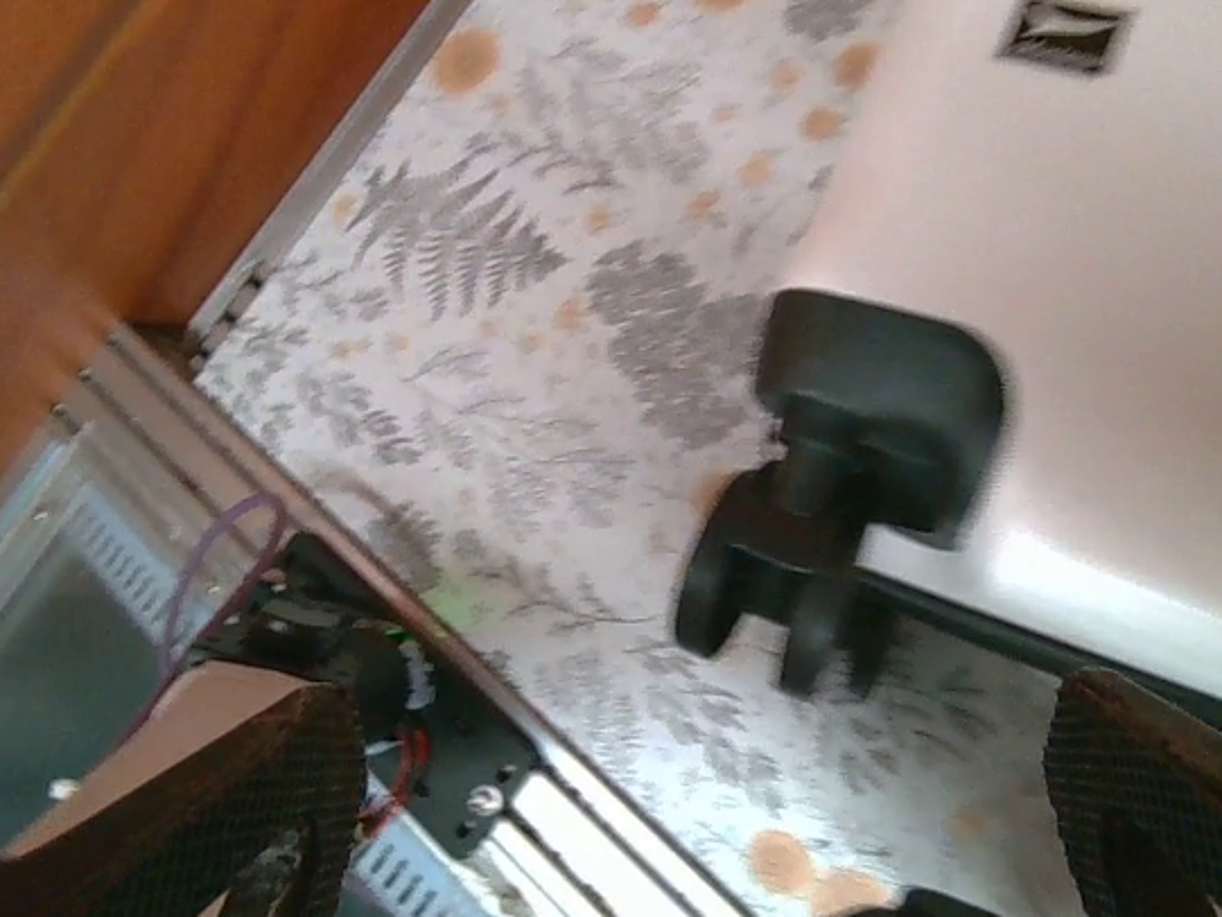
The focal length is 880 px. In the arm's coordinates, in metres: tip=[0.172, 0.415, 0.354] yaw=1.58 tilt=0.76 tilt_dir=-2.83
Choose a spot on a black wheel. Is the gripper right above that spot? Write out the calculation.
Black wheel: pixel (823, 604)
Going straight down, the gripper lands at: (897, 662)
Offset right in the picture: about -0.006 m
Offset up in the picture: about 0.019 m
Picture right, in the arm's axes = (cos(yaw), sin(yaw)) = (cos(1.58), sin(1.58)) = (-0.009, 1.000)
Picture up, in the arm's axes = (-sin(yaw), cos(yaw)) = (-1.000, -0.009)
Move = offset right * picture right + offset up * picture up = -0.006 * (-0.009, 1.000) + 0.019 * (-1.000, -0.009) = (-0.019, -0.006) m
Target = tip + move = (0.172, 0.415) + (-0.019, -0.006) = (0.153, 0.409) m
Distance to move = sqrt((-0.019)^2 + (-0.006)^2) = 0.01992 m
Lined up (within 0.02 m)? 0.01992 < 0.02, so yes
